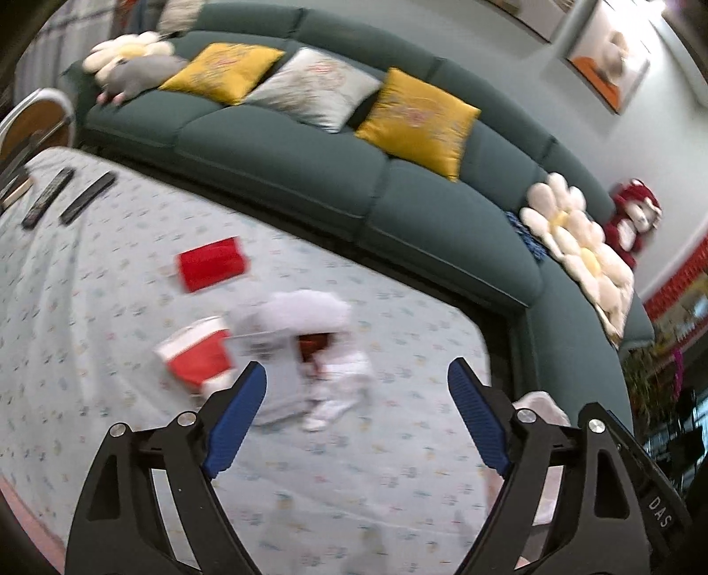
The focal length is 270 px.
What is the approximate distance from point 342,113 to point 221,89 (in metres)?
0.517

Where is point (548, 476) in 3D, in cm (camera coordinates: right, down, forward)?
(39.4, 38.7, 34.5)

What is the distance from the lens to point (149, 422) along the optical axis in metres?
0.194

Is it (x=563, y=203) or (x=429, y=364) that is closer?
(x=429, y=364)

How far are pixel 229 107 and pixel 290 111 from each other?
0.248 meters

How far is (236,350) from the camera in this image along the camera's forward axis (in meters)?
0.241

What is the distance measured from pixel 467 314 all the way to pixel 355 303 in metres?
0.933

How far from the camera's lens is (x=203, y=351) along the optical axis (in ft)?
0.798

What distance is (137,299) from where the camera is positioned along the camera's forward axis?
0.265 m

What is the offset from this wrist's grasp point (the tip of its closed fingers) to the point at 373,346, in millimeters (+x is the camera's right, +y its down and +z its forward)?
(25, 46, 237)

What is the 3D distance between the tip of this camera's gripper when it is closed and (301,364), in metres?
0.184

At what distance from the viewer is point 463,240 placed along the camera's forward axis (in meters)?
0.789

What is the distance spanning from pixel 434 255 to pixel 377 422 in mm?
604

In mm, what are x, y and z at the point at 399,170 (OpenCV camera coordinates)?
(157, -416, 901)

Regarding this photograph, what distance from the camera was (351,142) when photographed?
0.872m

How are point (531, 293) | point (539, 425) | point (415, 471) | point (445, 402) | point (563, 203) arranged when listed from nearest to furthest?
point (539, 425)
point (415, 471)
point (445, 402)
point (531, 293)
point (563, 203)

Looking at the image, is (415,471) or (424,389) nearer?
(415,471)

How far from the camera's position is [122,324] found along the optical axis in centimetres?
23.7

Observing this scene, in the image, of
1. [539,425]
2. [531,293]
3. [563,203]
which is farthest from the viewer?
[563,203]

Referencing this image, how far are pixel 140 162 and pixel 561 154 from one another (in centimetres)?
203.7

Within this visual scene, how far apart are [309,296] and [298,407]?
123 mm

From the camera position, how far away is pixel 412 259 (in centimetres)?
84.0

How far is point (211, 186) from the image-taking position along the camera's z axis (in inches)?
30.85

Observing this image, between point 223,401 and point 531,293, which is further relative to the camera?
point 531,293

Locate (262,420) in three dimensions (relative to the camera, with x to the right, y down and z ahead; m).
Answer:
(-0.097, 0.140, 0.250)

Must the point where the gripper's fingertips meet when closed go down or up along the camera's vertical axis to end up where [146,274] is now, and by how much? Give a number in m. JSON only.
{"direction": "up", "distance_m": 0.052}

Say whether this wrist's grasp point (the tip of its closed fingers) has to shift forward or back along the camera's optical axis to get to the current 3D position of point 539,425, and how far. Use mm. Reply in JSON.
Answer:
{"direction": "back", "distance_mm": 68}
